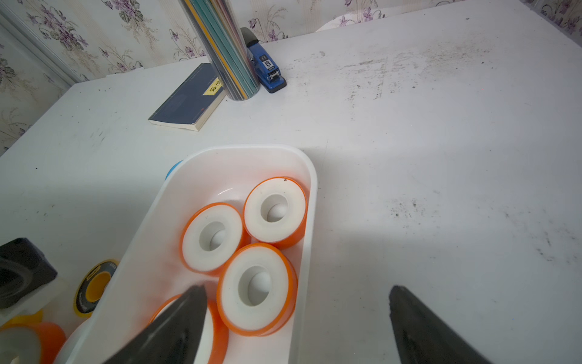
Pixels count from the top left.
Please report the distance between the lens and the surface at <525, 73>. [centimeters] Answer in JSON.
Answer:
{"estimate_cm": 27.7}
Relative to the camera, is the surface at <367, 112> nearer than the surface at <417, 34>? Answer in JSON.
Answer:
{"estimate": true}
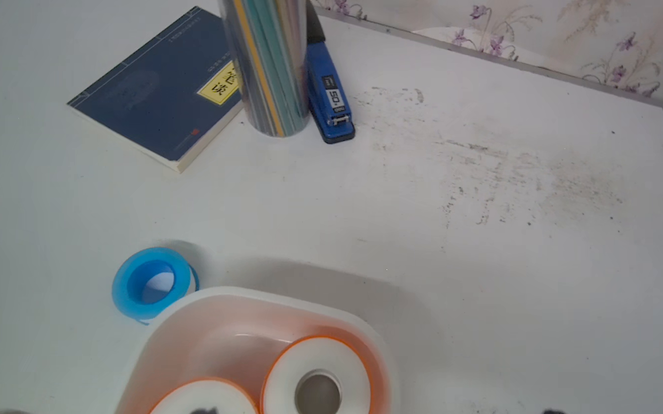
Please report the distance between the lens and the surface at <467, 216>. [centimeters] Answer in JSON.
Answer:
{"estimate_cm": 33.9}
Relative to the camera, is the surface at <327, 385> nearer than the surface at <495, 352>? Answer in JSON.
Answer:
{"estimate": true}
